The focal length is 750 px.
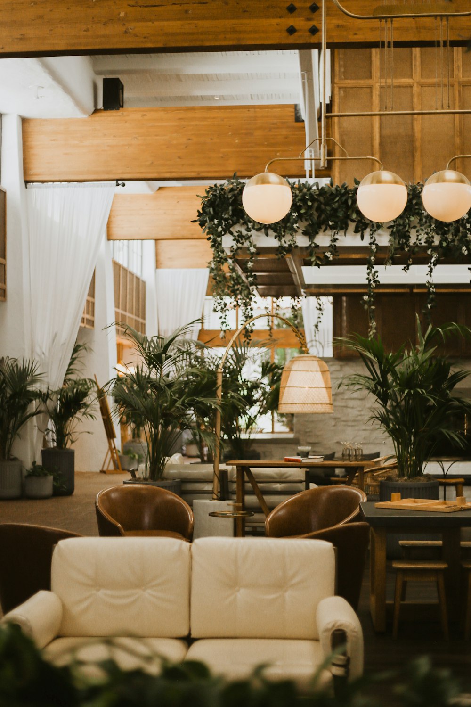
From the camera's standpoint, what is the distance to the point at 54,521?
8062 millimetres

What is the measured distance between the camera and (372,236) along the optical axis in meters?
6.52

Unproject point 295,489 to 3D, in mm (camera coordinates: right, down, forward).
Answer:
(552, 1263, 6953)

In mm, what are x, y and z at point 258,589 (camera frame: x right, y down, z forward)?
(95, 958, 3051)

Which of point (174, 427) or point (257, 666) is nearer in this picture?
point (257, 666)

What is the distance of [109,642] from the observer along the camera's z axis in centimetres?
87

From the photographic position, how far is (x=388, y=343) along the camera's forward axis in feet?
35.7

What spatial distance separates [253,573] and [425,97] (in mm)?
5597

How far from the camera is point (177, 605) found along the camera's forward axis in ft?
9.96

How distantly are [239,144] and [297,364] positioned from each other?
403cm

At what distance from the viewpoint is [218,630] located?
3020mm

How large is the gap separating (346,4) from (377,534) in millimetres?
3425

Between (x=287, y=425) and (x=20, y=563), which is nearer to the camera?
(x=20, y=563)

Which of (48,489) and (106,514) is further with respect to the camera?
(48,489)

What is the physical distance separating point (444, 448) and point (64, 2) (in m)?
7.43

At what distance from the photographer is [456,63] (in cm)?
720

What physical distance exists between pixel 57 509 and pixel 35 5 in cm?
574

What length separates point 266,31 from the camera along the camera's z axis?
16.4ft

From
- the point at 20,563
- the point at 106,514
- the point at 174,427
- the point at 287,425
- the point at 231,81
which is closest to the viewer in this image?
the point at 20,563

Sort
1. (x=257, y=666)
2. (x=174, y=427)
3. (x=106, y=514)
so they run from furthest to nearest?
(x=174, y=427), (x=106, y=514), (x=257, y=666)

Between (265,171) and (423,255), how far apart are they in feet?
10.7

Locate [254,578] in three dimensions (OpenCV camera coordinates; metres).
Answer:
(0.08, 0.91, 3.06)

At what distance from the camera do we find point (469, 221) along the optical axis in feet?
21.0
